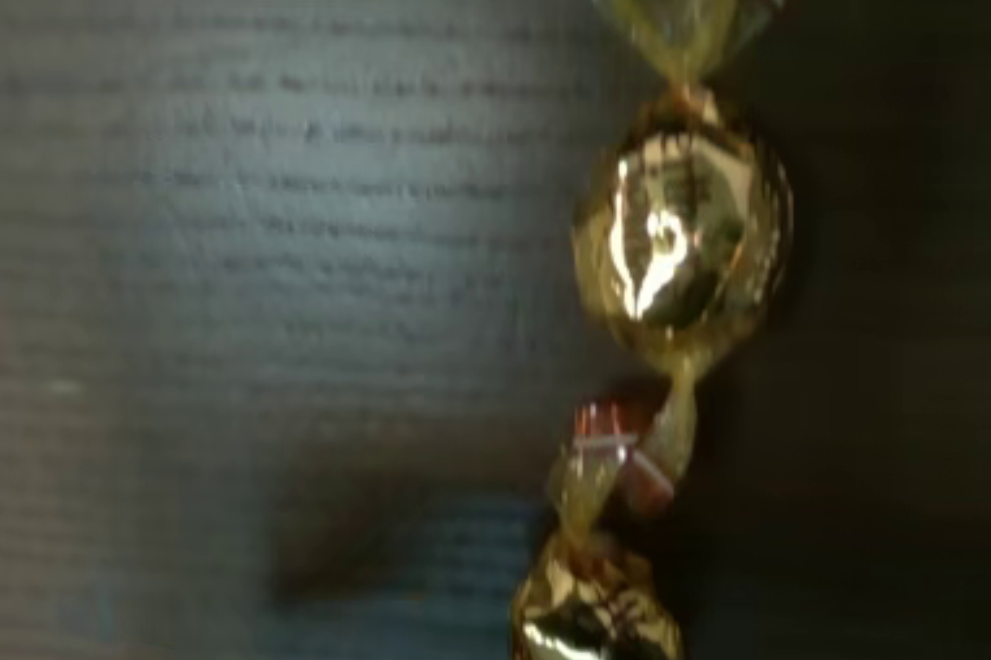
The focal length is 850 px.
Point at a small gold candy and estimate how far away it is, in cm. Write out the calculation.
Pixel: (685, 209)
Opposite edges: (606, 322), (766, 148)
Size in the image = √((766 - 606)² + (322 - 148)²) = 236 px
True size ≈ 2.4 cm
Distance = focal length · true size / size in the image = 850 · 2.4 / 236 = 8.6 cm
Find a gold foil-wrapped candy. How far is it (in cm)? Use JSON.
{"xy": [594, 627], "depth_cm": 9.6}
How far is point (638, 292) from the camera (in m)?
0.086
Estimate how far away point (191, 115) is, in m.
0.096
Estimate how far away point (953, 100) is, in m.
0.091
